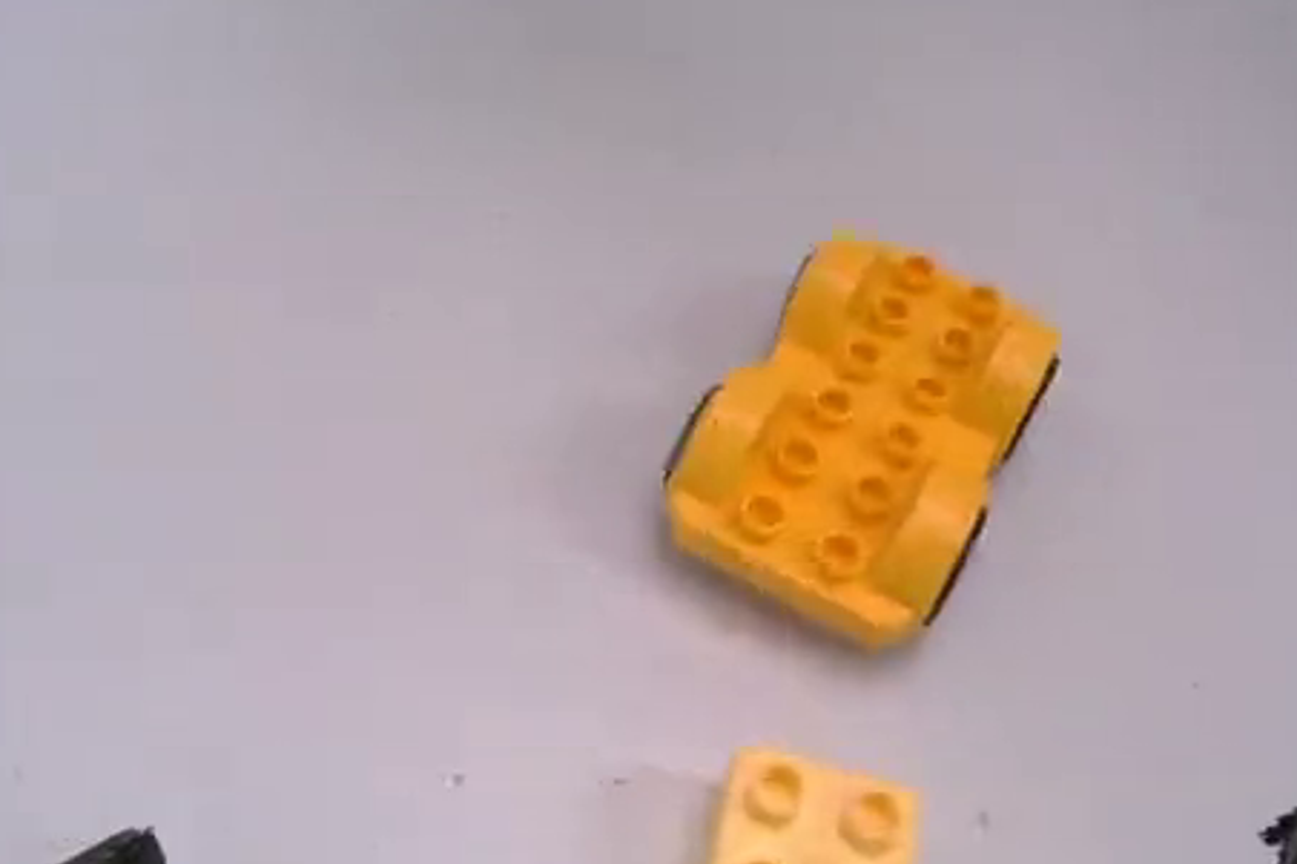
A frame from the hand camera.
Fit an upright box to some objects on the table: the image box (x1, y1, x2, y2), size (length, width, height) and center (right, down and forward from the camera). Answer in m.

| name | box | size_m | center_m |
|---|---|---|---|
| yellow toy brick | [666, 235, 1059, 649] | [0.092, 0.057, 0.033] | [0.046, 0.000, 0.235] |

